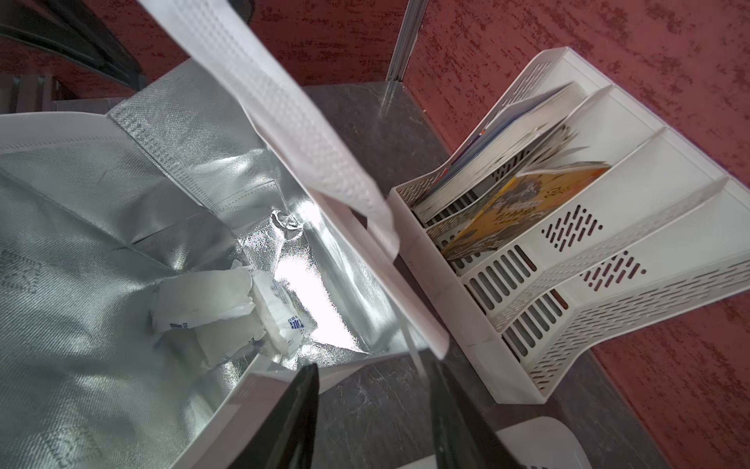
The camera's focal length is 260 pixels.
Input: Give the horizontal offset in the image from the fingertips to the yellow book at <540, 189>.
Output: 8.1in to the right
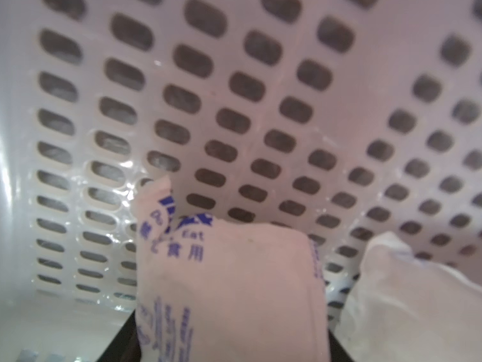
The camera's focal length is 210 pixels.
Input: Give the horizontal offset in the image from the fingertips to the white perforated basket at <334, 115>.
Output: 1.3in to the right
